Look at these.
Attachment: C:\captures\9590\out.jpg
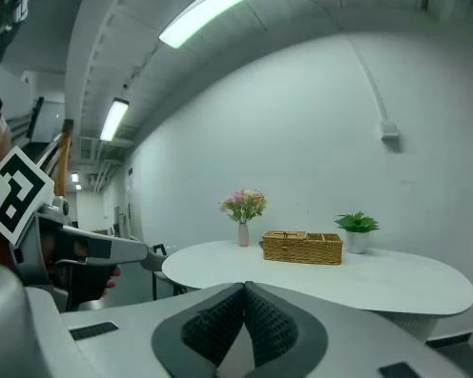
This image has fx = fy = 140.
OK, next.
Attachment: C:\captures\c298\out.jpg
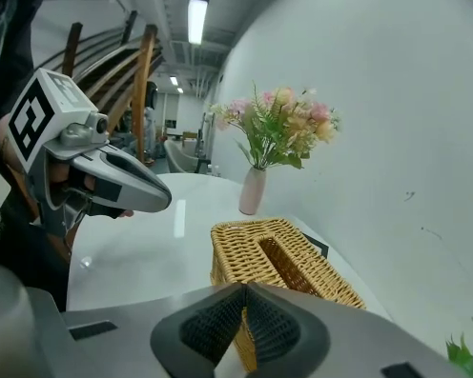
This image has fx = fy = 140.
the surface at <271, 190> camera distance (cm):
65.4
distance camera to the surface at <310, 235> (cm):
35.7
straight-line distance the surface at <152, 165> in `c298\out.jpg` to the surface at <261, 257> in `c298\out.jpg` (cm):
349.0
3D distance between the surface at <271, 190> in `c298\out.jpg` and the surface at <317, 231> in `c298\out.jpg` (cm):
30.3
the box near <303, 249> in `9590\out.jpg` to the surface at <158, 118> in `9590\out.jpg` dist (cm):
267.7
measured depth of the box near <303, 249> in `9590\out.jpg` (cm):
48.5
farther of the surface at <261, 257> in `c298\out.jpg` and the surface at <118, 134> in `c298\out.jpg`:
surface at <118, 134> in `c298\out.jpg`
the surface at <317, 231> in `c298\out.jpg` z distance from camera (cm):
38.6
